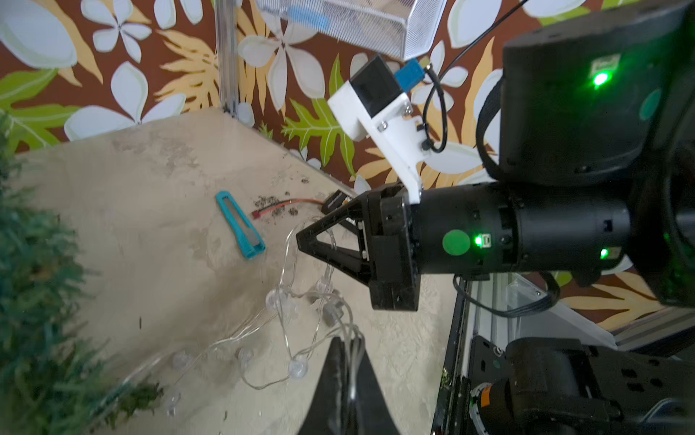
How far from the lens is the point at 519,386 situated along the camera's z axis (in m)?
0.24

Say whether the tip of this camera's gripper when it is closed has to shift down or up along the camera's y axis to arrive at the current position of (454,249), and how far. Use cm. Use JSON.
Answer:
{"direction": "up", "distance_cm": 3.1}

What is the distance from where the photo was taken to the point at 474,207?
148mm

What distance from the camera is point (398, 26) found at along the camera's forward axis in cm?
29.5

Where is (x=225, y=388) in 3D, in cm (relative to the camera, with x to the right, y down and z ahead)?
(-13.0, 17.6, 26.4)

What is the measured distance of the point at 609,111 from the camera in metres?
0.10

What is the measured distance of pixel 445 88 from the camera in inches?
17.00

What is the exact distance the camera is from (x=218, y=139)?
54.9 cm

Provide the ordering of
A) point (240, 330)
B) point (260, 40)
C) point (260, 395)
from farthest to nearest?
point (260, 40)
point (240, 330)
point (260, 395)

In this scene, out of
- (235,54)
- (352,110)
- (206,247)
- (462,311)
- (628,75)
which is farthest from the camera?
(235,54)

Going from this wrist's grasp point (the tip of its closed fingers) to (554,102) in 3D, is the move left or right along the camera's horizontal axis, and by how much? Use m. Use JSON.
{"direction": "right", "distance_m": 0.088}

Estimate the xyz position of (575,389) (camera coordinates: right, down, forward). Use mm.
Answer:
(207, 147, 219)

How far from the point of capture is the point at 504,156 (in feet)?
0.45

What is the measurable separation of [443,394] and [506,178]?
0.30 metres

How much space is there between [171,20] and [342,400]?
0.68 metres

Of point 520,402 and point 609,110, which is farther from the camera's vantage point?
point 520,402

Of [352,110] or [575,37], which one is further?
[352,110]

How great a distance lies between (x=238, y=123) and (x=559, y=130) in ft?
2.13

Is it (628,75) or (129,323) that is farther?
(129,323)

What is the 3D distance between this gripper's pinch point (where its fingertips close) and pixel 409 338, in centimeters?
30.9

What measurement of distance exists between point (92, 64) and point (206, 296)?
17.22 inches

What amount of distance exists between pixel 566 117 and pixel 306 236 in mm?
174

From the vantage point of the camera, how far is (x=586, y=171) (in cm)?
11.0

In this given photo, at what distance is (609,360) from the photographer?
222mm

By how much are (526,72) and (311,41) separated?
0.51 m

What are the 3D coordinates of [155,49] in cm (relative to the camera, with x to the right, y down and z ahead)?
(-38.1, -30.8, 48.5)

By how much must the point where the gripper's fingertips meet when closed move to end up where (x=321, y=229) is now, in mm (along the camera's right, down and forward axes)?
(-20, -39, 105)
